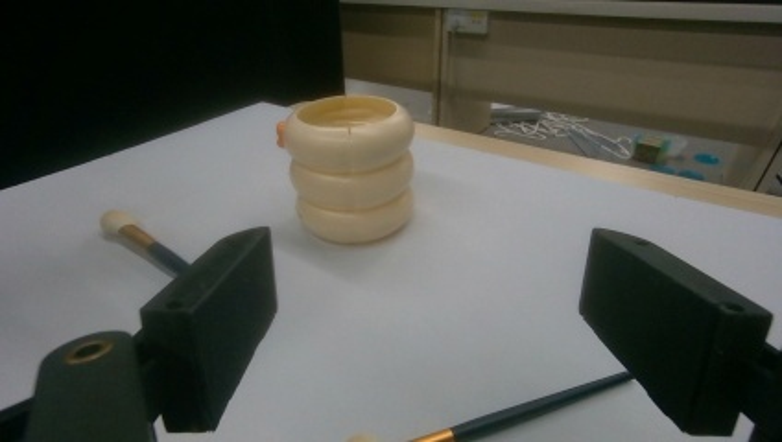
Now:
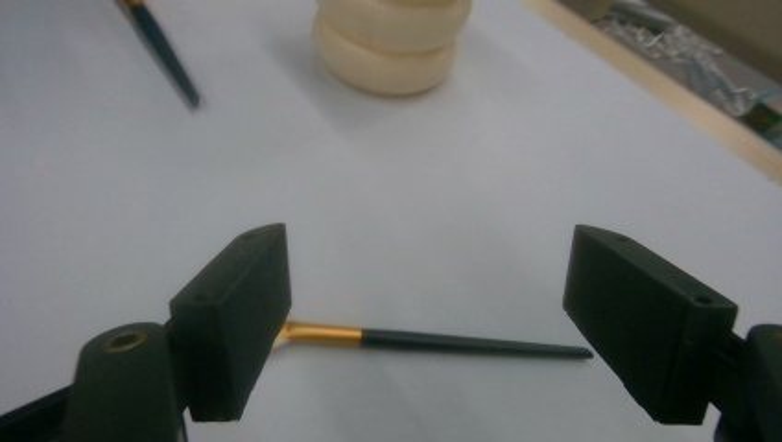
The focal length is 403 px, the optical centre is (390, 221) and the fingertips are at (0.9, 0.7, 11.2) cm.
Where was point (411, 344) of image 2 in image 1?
[494, 424]
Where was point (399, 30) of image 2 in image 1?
[370, 191]
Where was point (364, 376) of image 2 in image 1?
out of view
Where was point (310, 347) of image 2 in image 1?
out of view
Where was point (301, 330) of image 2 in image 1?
out of view
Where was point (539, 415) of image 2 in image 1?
out of view
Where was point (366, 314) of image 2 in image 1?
[443, 414]
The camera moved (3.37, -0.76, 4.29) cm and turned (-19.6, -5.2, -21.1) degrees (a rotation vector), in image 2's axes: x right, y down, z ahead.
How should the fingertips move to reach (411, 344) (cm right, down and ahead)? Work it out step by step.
Same point in image 1: (494, 424)
Lens distortion: small
Corrected for the turn = (494, 424) rotated by (19.6, 5.2, 21.1) degrees = (470, 303)
Disparity in x = 470 - 411 = 59 px
Pixels from centre = 470 - 390 = 80 px
Depth = (focal length × move right - pixels from centre × move ahead) / disparity = (403 × 3.37 - 80 × 4.29) / 59 = (1358.11 - 343.2) / 59 = 1014.91 / 59 = 17.2 cm
Right of the camera = (x - centre x) × depth / focal length = (411 - 390) × 17.2 / 403 = 0.9 cm
Down from the camera = (y - centre y) × depth / focal length = (344 - 221) × 17.2 / 403 = 5.2 cm
From the fingertips = (right, down, depth) - fingertips = (0.9, 5.2, 17.2) - (0.9, 0.7, 11.2) = (0.0, 4.5, 6.0) cm
Between the fingers? no
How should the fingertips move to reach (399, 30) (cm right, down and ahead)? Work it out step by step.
Same point in image 1: (370, 191)
Lens distortion: small
Corrected for the turn = (370, 191) rotated by (19.6, 5.2, 21.1) degrees = (446, 47)
Disparity in x = 446 - 399 = 47 px
Pixels from centre = 446 - 390 = 56 px
Depth = (focal length × move right - pixels from centre × move ahead) / disparity = (403 × 3.37 - 56 × 4.29) / 47 = (1358.11 - 240.24) / 47 = 1117.87 / 47 = 23.8 cm
Right of the camera = (x - centre x) × depth / focal length = (399 - 390) × 23.8 / 403 = 0.5 cm
Down from the camera = (y - centre y) × depth / focal length = (30 - 221) × 23.8 / 403 = -11.3 cm
From the fingertips = (right, down, depth) - fingertips = (0.5, -11.3, 23.8) - (0.9, 0.7, 11.2) = (-0.4, -12.0, 12.6) cm
Between the fingers? no
